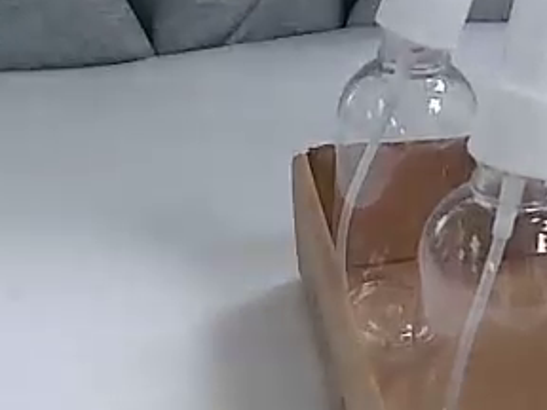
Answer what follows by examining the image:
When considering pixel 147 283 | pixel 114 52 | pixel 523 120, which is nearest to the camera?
pixel 523 120

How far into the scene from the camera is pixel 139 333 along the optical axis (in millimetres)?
374

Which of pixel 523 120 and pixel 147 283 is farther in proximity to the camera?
pixel 147 283

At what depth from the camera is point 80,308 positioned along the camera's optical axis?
1.284ft

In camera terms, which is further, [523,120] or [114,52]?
[114,52]

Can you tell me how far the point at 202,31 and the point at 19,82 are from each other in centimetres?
11.7

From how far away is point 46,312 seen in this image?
39.1 cm

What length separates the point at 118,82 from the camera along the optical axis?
0.55 metres

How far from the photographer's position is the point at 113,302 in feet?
1.29

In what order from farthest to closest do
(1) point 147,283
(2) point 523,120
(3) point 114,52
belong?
(3) point 114,52
(1) point 147,283
(2) point 523,120

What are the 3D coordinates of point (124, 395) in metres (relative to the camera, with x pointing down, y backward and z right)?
(0.075, -0.345, -0.058)

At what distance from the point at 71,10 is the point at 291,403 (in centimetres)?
33.6

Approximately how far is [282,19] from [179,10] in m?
0.07

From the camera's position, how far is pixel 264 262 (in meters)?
0.40

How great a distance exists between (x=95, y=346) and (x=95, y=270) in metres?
0.05

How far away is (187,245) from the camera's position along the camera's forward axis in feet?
1.37

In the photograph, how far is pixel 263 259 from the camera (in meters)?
0.40

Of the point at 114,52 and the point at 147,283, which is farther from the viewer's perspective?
the point at 114,52

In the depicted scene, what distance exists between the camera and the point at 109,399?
0.34m

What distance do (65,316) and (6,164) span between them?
136 millimetres

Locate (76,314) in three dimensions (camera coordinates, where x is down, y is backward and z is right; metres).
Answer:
(0.048, -0.388, -0.085)

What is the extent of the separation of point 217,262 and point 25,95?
0.671ft

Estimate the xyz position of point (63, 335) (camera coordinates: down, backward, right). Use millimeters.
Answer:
(56, -377, -88)
